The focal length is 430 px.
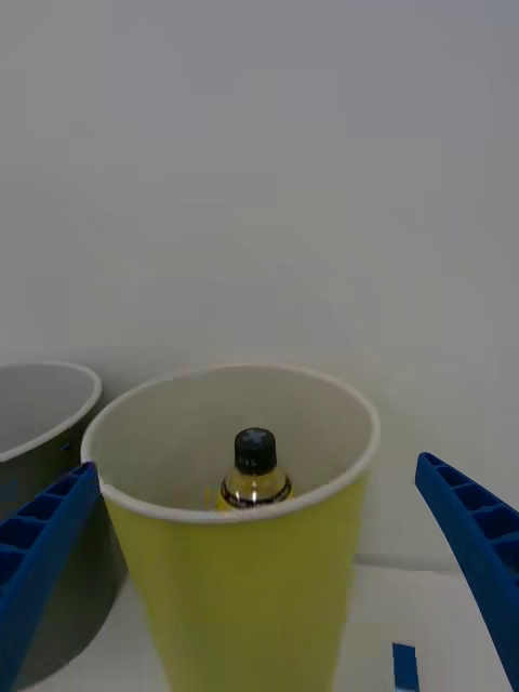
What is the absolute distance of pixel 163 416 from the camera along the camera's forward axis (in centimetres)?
36.9

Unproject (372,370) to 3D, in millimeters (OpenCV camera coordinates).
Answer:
(100, 20, 369)

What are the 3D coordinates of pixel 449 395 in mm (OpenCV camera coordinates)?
(165, 42, 365)

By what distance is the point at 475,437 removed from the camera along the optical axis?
377mm

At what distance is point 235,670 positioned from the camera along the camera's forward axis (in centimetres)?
27.8

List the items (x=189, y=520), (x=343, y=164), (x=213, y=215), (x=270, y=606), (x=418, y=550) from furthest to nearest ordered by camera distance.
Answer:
(x=418, y=550), (x=213, y=215), (x=343, y=164), (x=270, y=606), (x=189, y=520)

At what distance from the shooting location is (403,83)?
300 mm

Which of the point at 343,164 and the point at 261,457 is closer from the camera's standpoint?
the point at 261,457

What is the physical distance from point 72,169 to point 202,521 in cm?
31.6

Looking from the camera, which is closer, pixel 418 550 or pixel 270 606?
pixel 270 606

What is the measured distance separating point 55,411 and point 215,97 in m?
0.31

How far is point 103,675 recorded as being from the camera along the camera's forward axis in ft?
1.18

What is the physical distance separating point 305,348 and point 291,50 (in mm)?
229

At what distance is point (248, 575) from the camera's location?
0.23 m

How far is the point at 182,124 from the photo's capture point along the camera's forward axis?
338 millimetres

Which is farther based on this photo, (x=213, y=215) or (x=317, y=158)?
(x=213, y=215)

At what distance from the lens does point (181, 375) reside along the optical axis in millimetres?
378

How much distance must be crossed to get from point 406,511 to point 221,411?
214 mm

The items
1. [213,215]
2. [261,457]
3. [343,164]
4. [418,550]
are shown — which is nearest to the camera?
[261,457]

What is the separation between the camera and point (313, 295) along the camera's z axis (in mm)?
353

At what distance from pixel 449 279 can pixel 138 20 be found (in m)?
0.31

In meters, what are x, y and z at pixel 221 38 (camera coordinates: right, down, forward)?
(-0.028, -0.232, 0.315)

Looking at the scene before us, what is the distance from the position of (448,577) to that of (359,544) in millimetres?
92
